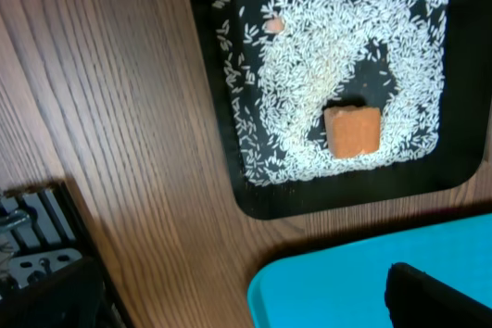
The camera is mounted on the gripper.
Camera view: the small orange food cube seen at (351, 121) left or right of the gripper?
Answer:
Right.
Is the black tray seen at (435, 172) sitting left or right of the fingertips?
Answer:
Right.
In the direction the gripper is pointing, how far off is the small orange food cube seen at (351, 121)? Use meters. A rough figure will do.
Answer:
About 0.14 meters.
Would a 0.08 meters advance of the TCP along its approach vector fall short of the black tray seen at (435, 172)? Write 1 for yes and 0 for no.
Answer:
1
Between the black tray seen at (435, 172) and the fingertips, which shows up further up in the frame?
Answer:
The black tray seen at (435, 172).
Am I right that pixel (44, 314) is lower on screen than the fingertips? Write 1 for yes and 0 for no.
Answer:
1.
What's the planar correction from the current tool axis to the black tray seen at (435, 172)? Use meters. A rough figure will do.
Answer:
Right by 0.17 meters, down by 0.05 meters.
